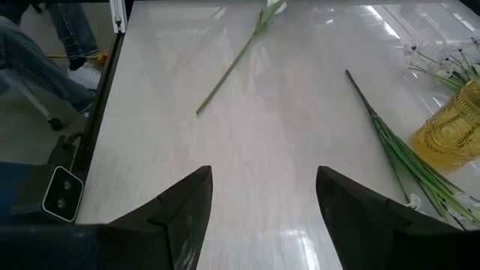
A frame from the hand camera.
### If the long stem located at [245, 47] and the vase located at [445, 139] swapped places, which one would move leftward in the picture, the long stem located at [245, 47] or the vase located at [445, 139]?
the vase

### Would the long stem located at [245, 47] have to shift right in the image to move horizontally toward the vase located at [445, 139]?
yes

